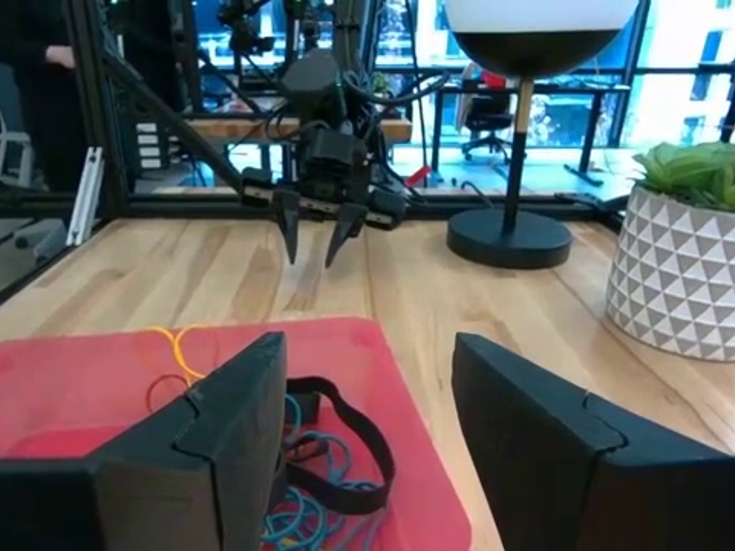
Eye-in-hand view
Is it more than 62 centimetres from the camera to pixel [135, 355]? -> no
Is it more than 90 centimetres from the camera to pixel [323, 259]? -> no
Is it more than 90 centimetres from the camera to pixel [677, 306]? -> no
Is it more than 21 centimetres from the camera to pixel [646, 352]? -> yes
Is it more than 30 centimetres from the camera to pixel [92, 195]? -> yes
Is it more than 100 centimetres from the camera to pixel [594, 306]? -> no
